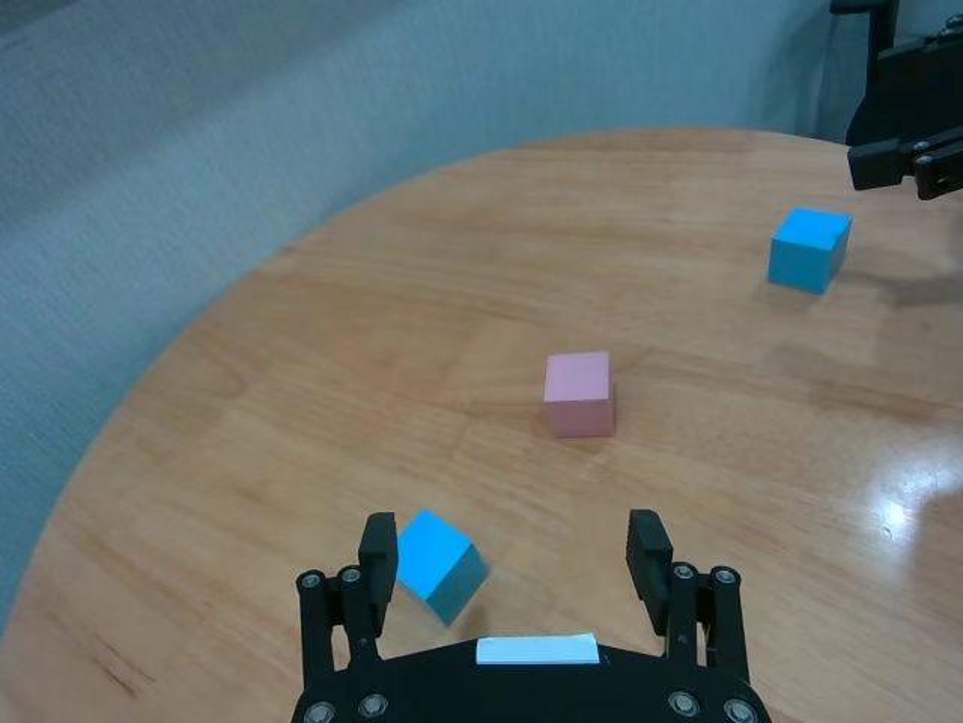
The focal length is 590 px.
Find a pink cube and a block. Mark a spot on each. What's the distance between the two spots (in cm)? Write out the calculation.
Pink cube: pixel (580, 395), depth ≈ 27.7 cm
Block: pixel (807, 252), depth ≈ 30.5 cm
Offset in the image plane ≈ 14.3 cm
Depth offset = 30.5 - 27.7 = 2.8 cm
Straight-line distance = √(offset in the image plane² + depth offset²) = √(14.3² + 2.8²) = 14.6 cm
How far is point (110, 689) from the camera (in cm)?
27.4
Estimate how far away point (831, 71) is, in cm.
117.9
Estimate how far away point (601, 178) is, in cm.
44.9
